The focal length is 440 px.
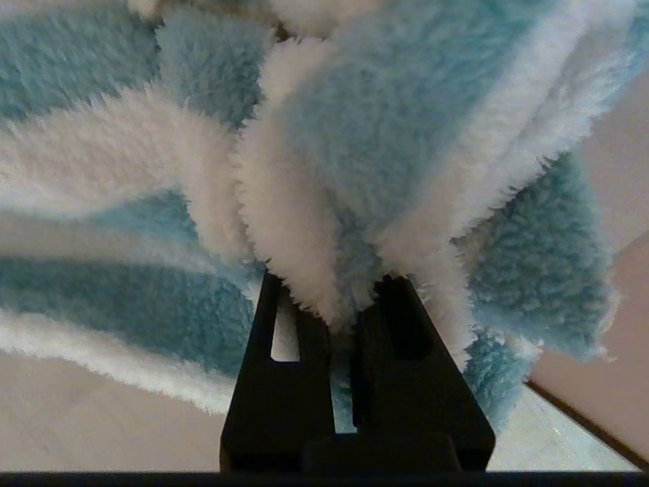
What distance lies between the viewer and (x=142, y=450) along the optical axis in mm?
146

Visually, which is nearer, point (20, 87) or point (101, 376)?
point (20, 87)

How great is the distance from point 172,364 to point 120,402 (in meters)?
0.040

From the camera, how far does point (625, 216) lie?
0.156 m

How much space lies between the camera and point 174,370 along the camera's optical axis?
0.123 meters

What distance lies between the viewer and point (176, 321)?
12.5 centimetres

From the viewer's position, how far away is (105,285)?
0.124 m

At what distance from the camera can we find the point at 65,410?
0.145 meters

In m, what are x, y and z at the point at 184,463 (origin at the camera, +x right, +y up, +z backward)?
(-0.050, -0.078, -0.149)

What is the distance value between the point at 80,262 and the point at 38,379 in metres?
0.054

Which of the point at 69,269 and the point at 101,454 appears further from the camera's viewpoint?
the point at 101,454

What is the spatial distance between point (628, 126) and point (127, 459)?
206 millimetres

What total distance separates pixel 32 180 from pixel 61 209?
0.011 metres

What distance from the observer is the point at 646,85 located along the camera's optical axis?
0.150 meters

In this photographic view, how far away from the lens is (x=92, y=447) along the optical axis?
146 millimetres

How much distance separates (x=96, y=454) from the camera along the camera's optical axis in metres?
0.146

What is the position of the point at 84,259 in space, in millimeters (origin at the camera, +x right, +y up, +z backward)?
(-72, -5, -123)

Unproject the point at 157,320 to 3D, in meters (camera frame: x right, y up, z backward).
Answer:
(-0.050, -0.023, -0.124)

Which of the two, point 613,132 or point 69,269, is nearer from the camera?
point 69,269

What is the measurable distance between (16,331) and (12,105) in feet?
0.208

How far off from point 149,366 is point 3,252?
2.15 inches
